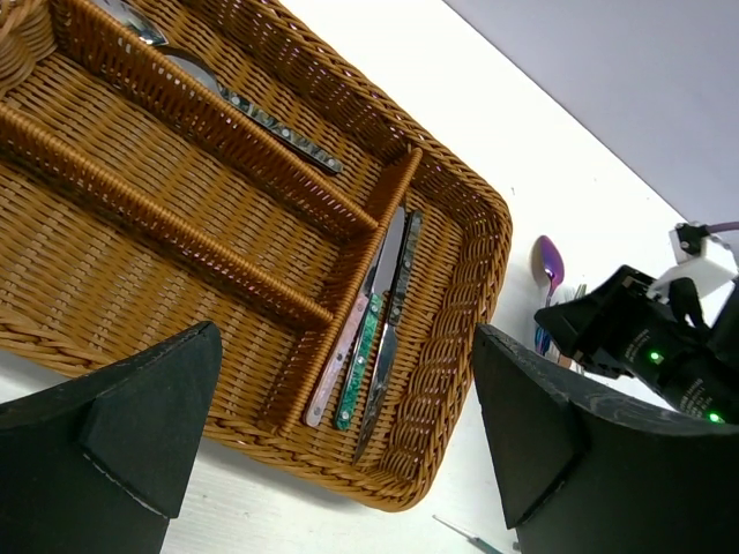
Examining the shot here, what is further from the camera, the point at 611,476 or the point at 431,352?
the point at 431,352

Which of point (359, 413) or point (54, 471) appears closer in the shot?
point (54, 471)

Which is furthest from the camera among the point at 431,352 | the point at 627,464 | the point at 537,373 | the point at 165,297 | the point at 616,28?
the point at 616,28

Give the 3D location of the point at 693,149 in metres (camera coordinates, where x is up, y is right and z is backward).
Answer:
(0.182, 0.457, -0.616)

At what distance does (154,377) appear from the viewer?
103mm

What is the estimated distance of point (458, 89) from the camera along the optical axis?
20.23 inches

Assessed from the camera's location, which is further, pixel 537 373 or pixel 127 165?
pixel 127 165

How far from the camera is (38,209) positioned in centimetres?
28.5

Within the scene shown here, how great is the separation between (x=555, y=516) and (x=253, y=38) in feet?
1.26

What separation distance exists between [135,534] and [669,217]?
830 millimetres

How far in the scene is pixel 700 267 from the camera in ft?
1.18

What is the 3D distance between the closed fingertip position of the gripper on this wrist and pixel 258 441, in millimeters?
169

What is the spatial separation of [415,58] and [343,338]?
318 mm

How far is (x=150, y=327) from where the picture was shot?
30.8 centimetres

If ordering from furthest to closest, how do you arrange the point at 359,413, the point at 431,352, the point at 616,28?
the point at 616,28 > the point at 431,352 > the point at 359,413

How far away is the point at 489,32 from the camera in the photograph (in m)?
0.55

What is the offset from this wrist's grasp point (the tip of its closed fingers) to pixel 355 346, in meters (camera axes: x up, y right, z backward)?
(-0.038, 0.000, -0.229)

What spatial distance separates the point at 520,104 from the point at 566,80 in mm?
74

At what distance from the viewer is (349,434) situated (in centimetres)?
36.8

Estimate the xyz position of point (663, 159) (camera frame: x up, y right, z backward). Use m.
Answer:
(0.175, 0.436, -0.646)

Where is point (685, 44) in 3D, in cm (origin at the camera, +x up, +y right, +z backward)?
(26.0, 35.6, -49.2)

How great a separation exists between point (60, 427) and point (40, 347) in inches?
7.89

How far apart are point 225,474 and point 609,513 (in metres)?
0.31

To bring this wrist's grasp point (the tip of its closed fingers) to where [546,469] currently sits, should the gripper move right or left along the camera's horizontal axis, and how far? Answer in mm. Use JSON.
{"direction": "right", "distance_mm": 42}

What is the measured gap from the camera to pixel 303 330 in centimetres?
35.5

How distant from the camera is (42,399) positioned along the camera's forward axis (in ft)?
0.27

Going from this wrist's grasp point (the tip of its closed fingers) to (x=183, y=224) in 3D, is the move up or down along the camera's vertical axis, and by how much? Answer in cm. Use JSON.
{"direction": "up", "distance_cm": 5.2}
